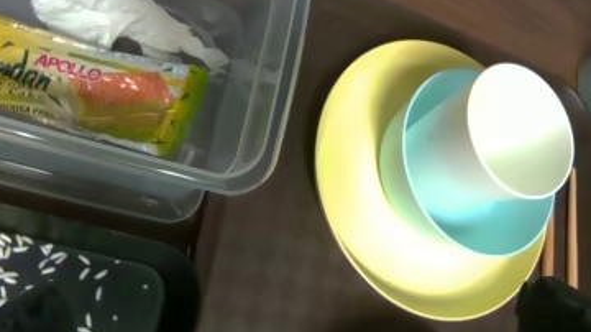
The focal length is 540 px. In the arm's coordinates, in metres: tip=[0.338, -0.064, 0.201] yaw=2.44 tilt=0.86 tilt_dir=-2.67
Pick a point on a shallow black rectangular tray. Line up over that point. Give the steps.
Shallow black rectangular tray: at (138, 304)
Spot straight below the gripper: (124, 299)
Error right in the image ≈ 0.008 m
Error up in the image ≈ -0.003 m
Image right, in the arm's axes = (cos(yaw), sin(yaw)) = (cos(2.44), sin(2.44)) = (-0.764, 0.645)
Image up, in the arm's axes = (-sin(yaw), cos(yaw)) = (-0.645, -0.764)
Move = error right × image right + error up × image up = 0.008 × (-0.764, 0.645) + (-0.003) × (-0.645, -0.764) = (-0.004, 0.007) m
Target = tip + move = (0.338, -0.064) + (-0.004, 0.007) = (0.334, -0.057) m
Distance to move = √((-0.004)² + 0.007²) = 0.008 m
Already lined up (within 0.02 m)? 0.008 < 0.02, so yes
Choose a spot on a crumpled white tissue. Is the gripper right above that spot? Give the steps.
Crumpled white tissue: at (117, 7)
Spot straight below the gripper: (124, 299)
Error right in the image ≈ -0.023 m
Error up in the image ≈ 0.147 m
Image right, in the arm's axes = (cos(yaw), sin(yaw)) = (cos(2.44), sin(2.44)) = (-0.764, 0.645)
Image up, in the arm's axes = (-sin(yaw), cos(yaw)) = (-0.645, -0.764)
Move = error right × image right + error up × image up = -0.023 × (-0.764, 0.645) + 0.147 × (-0.645, -0.764) = (-0.077, -0.127) m
Target = tip + move = (0.338, -0.064) + (-0.077, -0.127) = (0.261, -0.191) m
Distance to move = √((-0.077)² + (-0.127)²) = 0.149 m
Lined up (within 0.02 m)? 0.149 ≥ 0.02, so no
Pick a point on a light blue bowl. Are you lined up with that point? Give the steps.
Light blue bowl: at (445, 193)
Spot straight below the gripper: (124, 299)
Error right in the image ≈ 0.171 m
Error up in the image ≈ 0.061 m
Image right, in the arm's axes = (cos(yaw), sin(yaw)) = (cos(2.44), sin(2.44)) = (-0.764, 0.645)
Image up, in the arm's axes = (-sin(yaw), cos(yaw)) = (-0.645, -0.764)
Move = error right × image right + error up × image up = 0.171 × (-0.764, 0.645) + 0.061 × (-0.645, -0.764) = (-0.170, 0.064) m
Target = tip + move = (0.338, -0.064) + (-0.170, 0.064) = (0.168, 0.000) m
Distance to move = √((-0.170)² + 0.064²) = 0.182 m
Lined up (within 0.02 m)? 0.182 ≥ 0.02, so no
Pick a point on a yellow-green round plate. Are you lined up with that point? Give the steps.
Yellow-green round plate: at (355, 209)
Spot straight below the gripper: (124, 299)
Error right in the image ≈ 0.133 m
Error up in the image ≈ 0.055 m
Image right, in the arm's axes = (cos(yaw), sin(yaw)) = (cos(2.44), sin(2.44)) = (-0.764, 0.645)
Image up, in the arm's axes = (-sin(yaw), cos(yaw)) = (-0.645, -0.764)
Move = error right × image right + error up × image up = 0.133 × (-0.764, 0.645) + 0.055 × (-0.645, -0.764) = (-0.137, 0.044) m
Target = tip + move = (0.338, -0.064) + (-0.137, 0.044) = (0.201, -0.020) m
Distance to move = √((-0.137)² + 0.044²) = 0.144 m
Lined up (within 0.02 m)? 0.144 ≥ 0.02, so no
